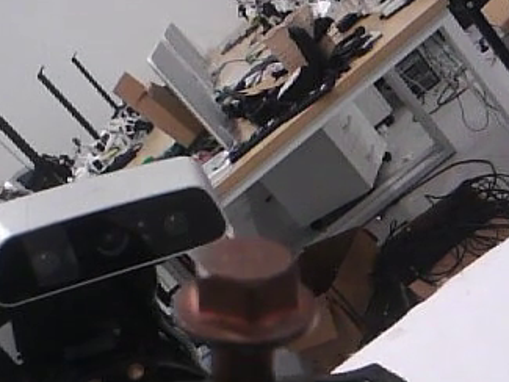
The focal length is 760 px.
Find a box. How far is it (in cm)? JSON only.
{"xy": [152, 100], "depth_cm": 222.4}
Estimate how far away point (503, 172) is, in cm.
257.4
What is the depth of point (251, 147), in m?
1.862
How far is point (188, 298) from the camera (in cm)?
10.2
